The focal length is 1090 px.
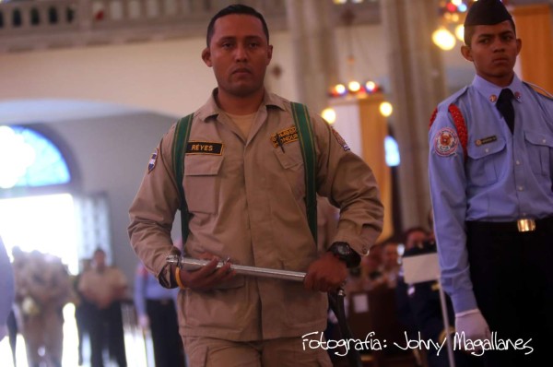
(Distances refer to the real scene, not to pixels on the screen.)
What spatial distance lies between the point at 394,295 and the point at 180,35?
39.9ft

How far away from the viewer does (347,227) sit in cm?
352

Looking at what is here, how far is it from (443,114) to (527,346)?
848mm

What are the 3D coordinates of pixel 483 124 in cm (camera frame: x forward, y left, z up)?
(377, -71, 20)

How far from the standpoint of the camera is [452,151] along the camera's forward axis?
3715 millimetres

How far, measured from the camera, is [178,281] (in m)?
3.41

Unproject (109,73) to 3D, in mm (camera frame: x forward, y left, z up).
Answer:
(20797, 3182, 2095)

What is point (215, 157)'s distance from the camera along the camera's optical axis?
11.5 ft

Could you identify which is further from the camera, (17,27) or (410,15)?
(17,27)

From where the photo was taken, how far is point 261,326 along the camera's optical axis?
3383mm

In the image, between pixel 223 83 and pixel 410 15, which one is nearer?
pixel 223 83

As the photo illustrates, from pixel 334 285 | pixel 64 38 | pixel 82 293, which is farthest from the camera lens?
pixel 64 38

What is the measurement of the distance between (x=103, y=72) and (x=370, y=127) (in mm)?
7966

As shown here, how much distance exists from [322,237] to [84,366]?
8.68m

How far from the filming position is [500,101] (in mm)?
3783

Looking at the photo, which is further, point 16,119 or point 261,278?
point 16,119

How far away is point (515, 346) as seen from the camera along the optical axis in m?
3.53

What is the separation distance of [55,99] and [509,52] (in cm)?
1805

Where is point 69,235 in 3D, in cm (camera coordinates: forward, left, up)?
(2539, 481, -121)

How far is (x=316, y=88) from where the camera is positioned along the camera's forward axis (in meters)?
16.9

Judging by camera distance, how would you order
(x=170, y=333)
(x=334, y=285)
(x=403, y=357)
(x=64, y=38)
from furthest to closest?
(x=64, y=38), (x=170, y=333), (x=403, y=357), (x=334, y=285)

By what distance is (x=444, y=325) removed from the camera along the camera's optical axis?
22.1 ft

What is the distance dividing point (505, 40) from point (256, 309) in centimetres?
129
